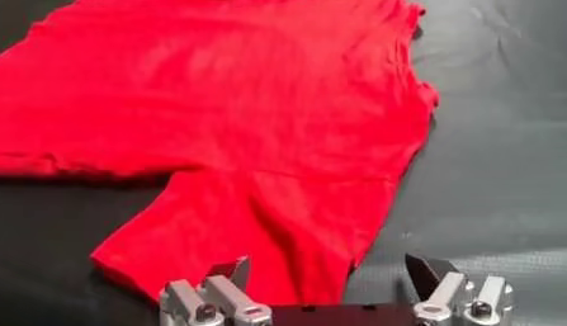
point (58, 64) camera depth ... 491 mm
depth at point (292, 240) ... 244 mm
real distance point (31, 109) to point (346, 94) ... 302 mm
nearest to cam (point (528, 292)|point (346, 94)) ... point (528, 292)
dist point (292, 240) to point (547, 37) ... 362 mm
estimated depth of point (547, 37) ... 414 mm
point (31, 109) camera distance ... 414 mm
